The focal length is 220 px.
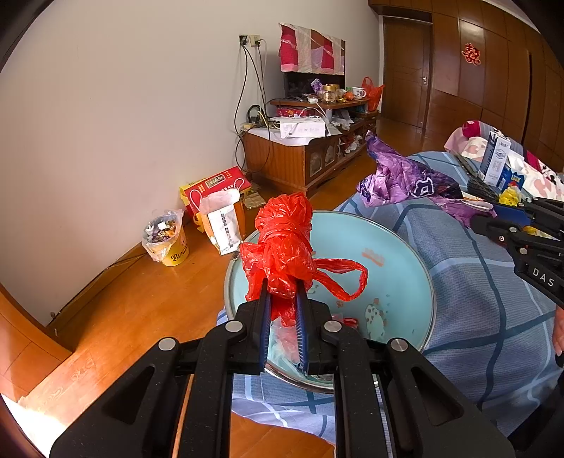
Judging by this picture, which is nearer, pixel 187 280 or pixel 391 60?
pixel 187 280

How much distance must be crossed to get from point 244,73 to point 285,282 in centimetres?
145.1

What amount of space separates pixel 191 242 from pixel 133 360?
691 mm

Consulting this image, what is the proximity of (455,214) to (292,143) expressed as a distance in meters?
1.064

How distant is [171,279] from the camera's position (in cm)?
93.9

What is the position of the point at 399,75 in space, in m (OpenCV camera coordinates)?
(2.036, -2.730, 2.652)

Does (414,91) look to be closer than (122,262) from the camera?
No

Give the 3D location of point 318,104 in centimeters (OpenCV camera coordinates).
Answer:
(22.5, -80.1, 118.4)

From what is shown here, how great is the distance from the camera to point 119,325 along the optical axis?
29.02 inches

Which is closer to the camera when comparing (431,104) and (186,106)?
(186,106)

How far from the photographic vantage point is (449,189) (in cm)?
13.9

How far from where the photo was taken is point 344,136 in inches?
61.35

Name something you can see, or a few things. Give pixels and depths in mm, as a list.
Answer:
- knotted red plastic bag (286, 243): 119 mm
- round light-blue cartoon-printed metal basin (405, 268): 235 mm

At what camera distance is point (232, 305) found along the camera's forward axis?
19.1 centimetres

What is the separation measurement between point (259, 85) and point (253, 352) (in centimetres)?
155.7

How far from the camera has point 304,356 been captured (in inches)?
2.57

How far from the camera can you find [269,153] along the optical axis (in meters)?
1.269

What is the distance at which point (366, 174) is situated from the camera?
62.95 inches
